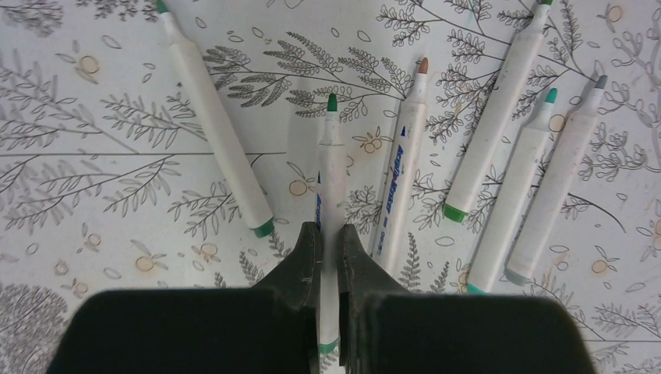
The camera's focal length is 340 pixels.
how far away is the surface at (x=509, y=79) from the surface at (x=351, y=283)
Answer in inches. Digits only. 5.1
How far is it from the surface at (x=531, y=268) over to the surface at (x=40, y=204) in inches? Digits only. 9.7
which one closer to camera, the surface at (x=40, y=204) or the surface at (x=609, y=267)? surface at (x=40, y=204)
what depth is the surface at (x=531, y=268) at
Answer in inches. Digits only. 6.9
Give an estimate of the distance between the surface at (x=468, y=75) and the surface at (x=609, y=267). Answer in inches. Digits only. 5.5
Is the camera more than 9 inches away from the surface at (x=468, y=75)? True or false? false
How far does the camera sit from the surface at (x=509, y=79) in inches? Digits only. 6.1
